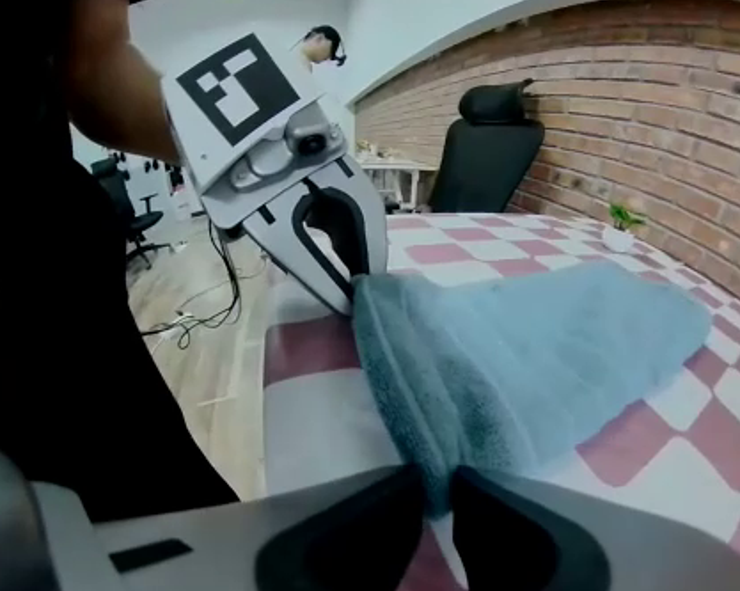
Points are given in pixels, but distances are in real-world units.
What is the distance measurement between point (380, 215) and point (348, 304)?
0.071 meters

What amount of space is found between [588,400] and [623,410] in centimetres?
3.6

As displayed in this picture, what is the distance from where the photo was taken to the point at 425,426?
4.29 inches

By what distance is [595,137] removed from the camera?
0.560m

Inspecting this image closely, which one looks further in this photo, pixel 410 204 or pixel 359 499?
pixel 410 204

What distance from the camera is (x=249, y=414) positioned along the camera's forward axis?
41.55 inches

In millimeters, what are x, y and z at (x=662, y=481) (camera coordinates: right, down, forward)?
(156, 101, 67)

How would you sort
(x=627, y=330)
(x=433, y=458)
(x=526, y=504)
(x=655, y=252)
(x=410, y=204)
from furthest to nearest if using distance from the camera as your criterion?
(x=410, y=204) > (x=655, y=252) > (x=627, y=330) > (x=433, y=458) > (x=526, y=504)

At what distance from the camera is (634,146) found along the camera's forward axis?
17.63 inches

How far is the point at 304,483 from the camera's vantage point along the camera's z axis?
0.111 meters

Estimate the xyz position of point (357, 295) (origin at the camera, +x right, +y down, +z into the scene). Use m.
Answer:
(-0.008, 0.000, 0.182)

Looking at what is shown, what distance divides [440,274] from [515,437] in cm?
20.9

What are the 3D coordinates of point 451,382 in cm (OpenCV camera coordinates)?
(4.4, 4.8, 13.8)

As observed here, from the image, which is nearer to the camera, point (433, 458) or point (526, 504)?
point (526, 504)

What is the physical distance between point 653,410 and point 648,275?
34.5cm

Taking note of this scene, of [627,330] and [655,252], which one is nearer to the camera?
[627,330]

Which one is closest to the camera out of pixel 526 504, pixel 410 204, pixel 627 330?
pixel 526 504

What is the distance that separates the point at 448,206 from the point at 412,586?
1.141 metres

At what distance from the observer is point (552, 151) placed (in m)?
0.727

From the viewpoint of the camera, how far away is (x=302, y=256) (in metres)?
0.187

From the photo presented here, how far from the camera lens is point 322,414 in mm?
146

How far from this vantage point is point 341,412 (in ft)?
0.479

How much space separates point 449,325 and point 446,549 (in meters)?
0.137
